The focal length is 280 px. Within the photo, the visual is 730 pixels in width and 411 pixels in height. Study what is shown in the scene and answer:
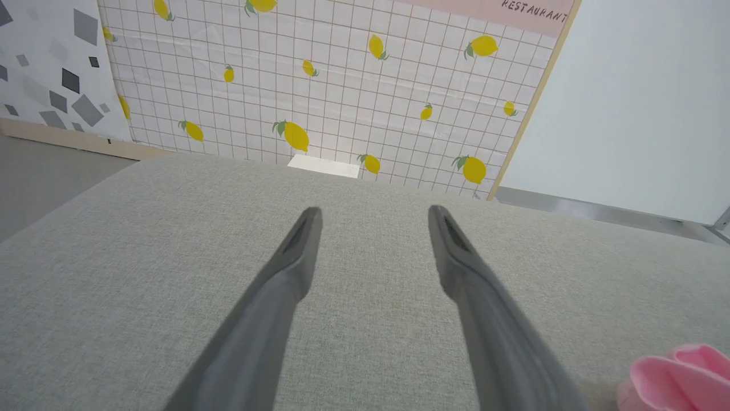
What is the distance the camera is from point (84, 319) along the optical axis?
0.611 feet

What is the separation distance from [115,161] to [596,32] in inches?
66.24

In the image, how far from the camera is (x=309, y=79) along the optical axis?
81.2cm

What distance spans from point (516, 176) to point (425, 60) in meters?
0.633

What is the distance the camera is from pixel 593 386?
19.5cm

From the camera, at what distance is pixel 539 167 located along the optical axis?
1.082 m

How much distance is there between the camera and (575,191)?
3.693ft

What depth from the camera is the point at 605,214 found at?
45.88 inches

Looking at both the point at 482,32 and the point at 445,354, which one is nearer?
the point at 445,354

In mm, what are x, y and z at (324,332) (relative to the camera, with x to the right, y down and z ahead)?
(-28, 100, 203)

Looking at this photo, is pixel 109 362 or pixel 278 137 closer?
pixel 109 362

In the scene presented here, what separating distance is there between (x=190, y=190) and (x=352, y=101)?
0.597 metres

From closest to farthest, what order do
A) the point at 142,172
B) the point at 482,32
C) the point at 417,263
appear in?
the point at 417,263, the point at 142,172, the point at 482,32

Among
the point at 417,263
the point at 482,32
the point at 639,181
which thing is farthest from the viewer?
the point at 639,181

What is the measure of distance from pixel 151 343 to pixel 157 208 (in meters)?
0.172

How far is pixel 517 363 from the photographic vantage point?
0.064 m

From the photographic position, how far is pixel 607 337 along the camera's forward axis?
23.3 cm

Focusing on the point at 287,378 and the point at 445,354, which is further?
the point at 445,354

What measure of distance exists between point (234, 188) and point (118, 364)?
21.9 centimetres

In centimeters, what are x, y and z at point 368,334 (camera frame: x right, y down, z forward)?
(0.4, 10.4, 20.7)

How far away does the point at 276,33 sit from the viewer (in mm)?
755

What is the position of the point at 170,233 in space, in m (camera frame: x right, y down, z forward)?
(-0.188, 0.038, 0.269)

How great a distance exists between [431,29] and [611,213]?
1121mm
